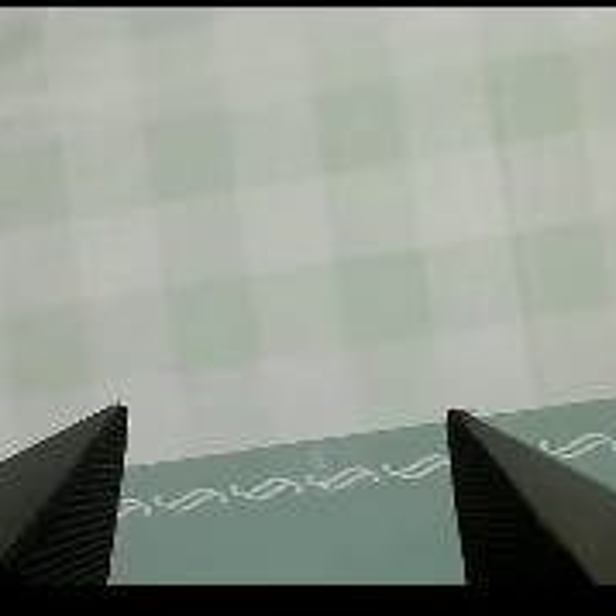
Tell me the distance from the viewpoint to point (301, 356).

Approximately 37.0 centimetres.

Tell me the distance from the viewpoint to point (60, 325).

Approximately 37.7 centimetres.

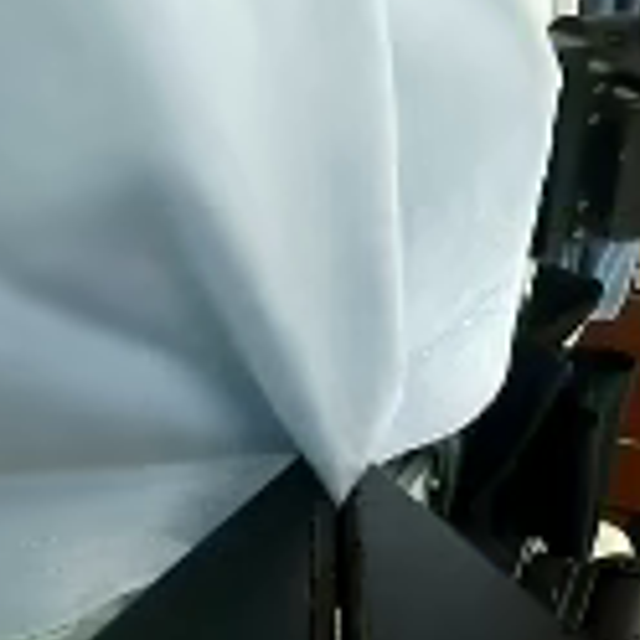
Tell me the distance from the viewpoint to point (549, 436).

Approximately 70.0 centimetres.

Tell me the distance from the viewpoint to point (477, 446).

Approximately 70.0 centimetres.

